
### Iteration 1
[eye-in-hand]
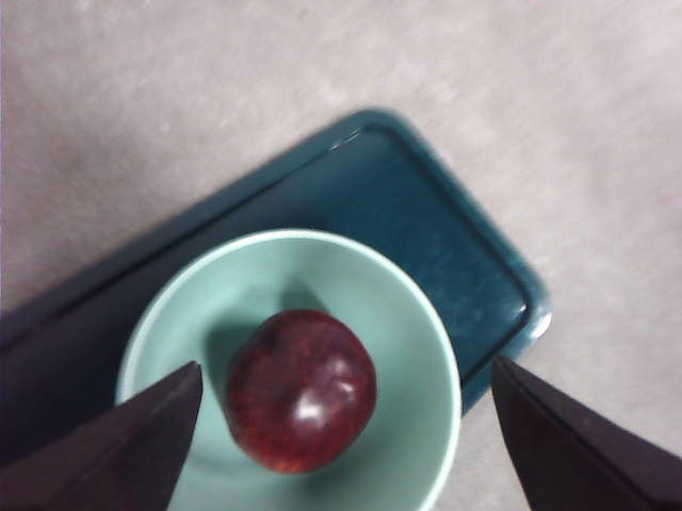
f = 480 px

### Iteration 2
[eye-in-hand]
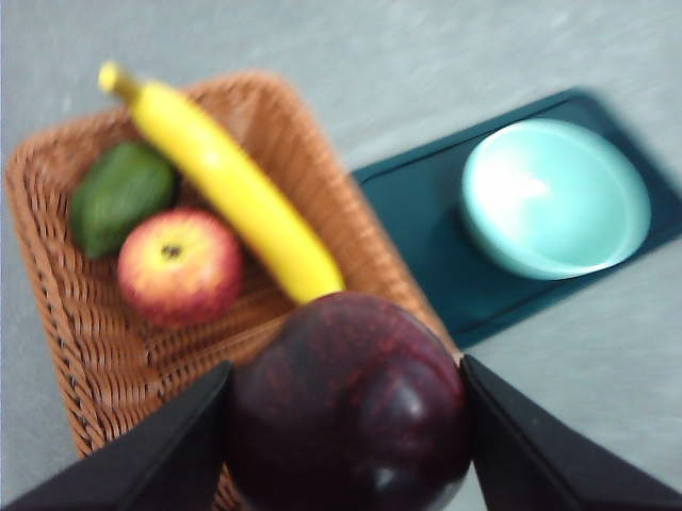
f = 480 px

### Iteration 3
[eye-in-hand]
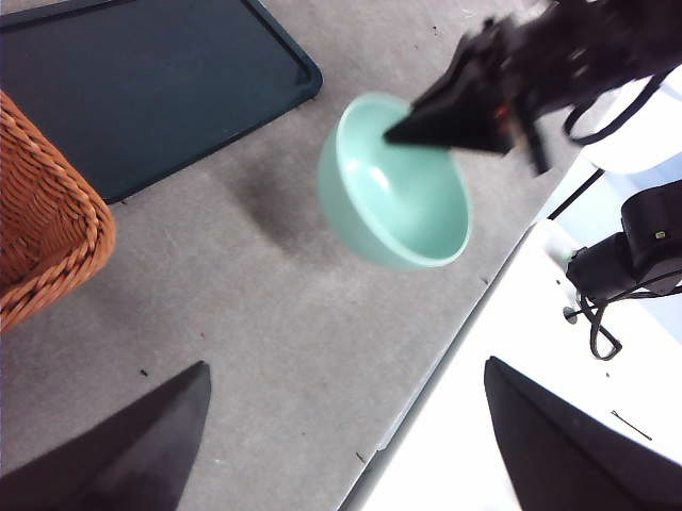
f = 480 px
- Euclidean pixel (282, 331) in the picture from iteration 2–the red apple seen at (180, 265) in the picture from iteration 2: 17.8 cm
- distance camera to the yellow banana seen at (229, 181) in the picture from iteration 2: 31.0 cm
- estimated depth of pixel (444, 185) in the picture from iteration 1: 28.6 cm
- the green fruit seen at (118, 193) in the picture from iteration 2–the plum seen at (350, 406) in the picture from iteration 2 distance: 26.0 cm
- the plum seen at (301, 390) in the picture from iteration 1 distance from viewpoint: 17.3 cm
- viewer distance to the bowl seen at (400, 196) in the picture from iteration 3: 39.4 cm
